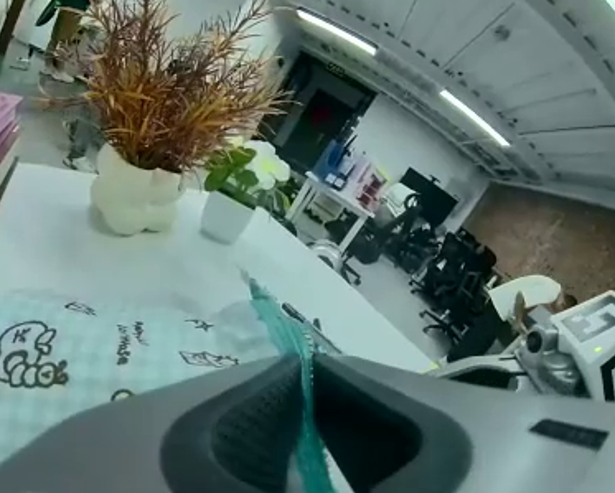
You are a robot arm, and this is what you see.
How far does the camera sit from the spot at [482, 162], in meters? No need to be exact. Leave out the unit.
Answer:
4.04
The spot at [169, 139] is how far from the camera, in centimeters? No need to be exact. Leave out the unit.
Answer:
20
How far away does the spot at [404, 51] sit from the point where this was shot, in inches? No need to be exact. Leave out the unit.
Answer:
105
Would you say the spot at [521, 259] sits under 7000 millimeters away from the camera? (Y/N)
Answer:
Y
